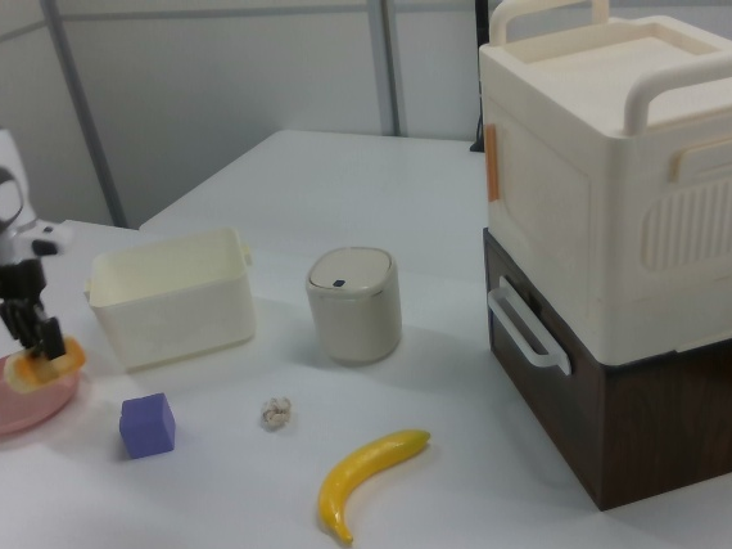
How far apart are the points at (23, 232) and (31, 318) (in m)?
0.127
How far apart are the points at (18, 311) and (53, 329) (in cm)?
5.4
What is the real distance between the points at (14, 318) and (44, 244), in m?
0.139
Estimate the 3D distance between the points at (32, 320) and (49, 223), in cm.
14.0
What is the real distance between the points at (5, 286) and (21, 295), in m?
0.023
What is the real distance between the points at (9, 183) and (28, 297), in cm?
17.9
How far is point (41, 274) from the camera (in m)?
1.100
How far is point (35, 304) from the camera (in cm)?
109.5
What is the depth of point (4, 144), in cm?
100.8
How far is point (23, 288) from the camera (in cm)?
107.7
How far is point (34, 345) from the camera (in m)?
1.128
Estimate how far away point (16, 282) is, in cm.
106.9
